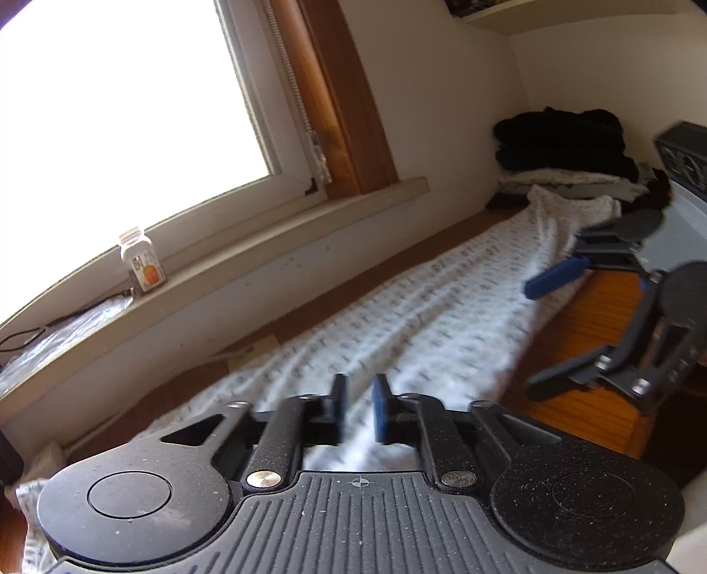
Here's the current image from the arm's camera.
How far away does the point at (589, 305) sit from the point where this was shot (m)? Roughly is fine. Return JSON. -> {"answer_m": 0.26}
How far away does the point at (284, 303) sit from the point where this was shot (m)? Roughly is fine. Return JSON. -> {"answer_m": 0.45}
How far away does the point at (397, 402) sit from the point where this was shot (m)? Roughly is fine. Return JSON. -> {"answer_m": 0.10}
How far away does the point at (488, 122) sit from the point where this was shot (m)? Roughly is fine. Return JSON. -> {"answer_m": 0.64}
